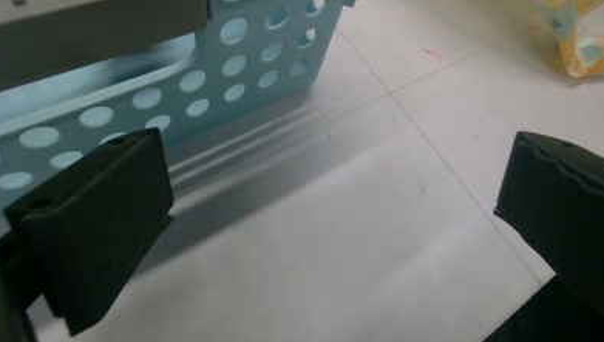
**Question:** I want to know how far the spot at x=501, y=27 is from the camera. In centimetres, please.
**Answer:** 20.4cm from the camera.

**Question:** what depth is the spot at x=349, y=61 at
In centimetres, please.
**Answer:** 17.4cm, roughly.

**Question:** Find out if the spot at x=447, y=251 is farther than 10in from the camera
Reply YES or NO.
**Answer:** NO

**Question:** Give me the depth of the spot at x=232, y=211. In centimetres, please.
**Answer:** I'd say 13.2cm.

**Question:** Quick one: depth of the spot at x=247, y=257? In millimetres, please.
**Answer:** About 125mm.

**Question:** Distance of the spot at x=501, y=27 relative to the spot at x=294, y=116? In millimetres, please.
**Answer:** roughly 152mm

